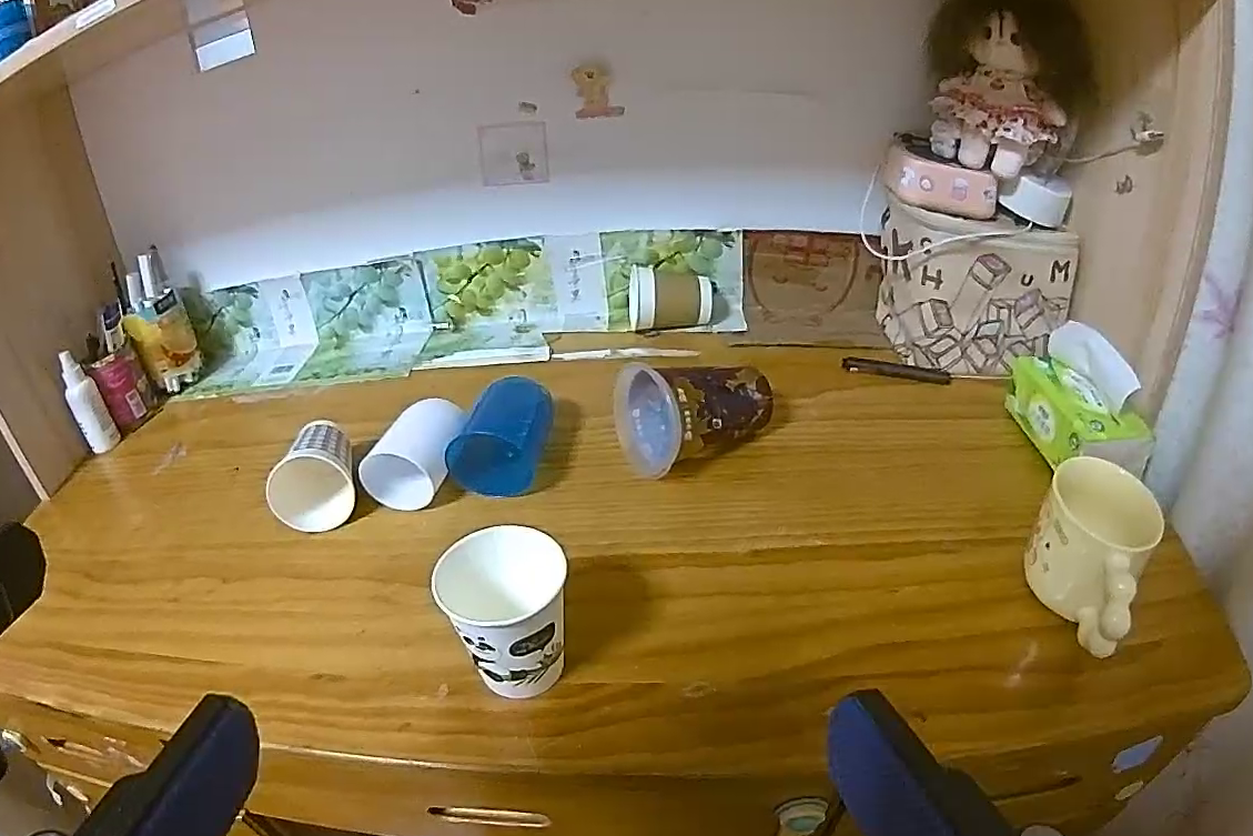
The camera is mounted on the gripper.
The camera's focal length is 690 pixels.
Can you estimate how wide the blue cup at [494, 454] actually is? Use cm. The blue cup at [494, 454] has a width of 6.4 cm.
Can you estimate how wide the white cup at [501, 580] actually is? Use cm. The white cup at [501, 580] has a width of 6.4 cm.
Tell me the distance between the white cup at [501, 580] and the tissue pack at [1056, 404]. Use cm. The distance from the white cup at [501, 580] to the tissue pack at [1056, 404] is 46.7 cm.
What's the biggest dimension of the white cup at [501, 580]? Use cm. Along its longest axis, the white cup at [501, 580] measures 9.7 cm.
How long is the blue cup at [494, 454]? Use cm. At full length, the blue cup at [494, 454] measures close to 10.4 cm.
